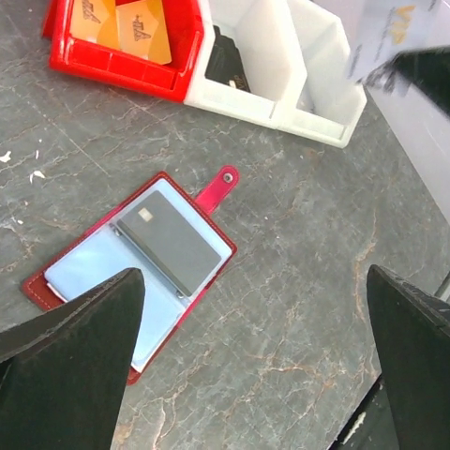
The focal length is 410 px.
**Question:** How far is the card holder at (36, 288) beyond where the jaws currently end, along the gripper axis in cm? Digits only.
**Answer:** 6

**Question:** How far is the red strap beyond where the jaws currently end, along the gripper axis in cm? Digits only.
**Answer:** 22

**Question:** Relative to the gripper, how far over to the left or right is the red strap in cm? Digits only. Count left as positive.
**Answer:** 3

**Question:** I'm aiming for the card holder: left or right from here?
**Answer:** left

